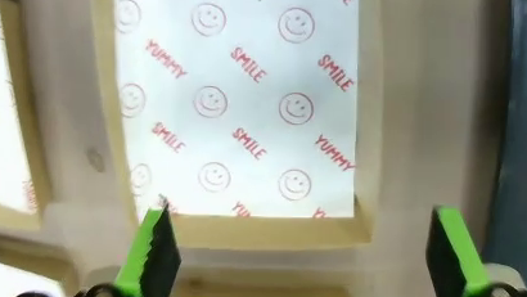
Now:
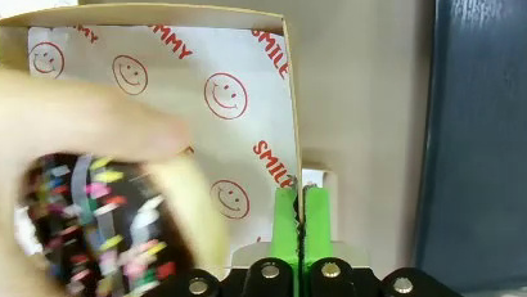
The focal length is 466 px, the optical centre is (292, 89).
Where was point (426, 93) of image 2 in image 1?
[482, 199]
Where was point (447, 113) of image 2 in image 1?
[509, 224]
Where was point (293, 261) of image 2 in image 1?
on the gripper
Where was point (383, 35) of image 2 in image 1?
[431, 129]
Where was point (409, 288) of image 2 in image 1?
on the gripper
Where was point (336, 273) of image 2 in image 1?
on the gripper
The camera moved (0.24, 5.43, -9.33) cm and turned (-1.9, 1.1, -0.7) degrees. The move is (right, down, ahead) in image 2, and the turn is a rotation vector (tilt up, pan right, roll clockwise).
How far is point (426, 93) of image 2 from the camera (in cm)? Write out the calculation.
Same point in image 1: (482, 199)
Lens distortion: too large to triangulate
Estimated depth ≈ 35.0 cm
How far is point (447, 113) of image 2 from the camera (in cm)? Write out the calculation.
Same point in image 1: (509, 224)
Lens distortion: too large to triangulate
Estimated depth ≈ 34.7 cm
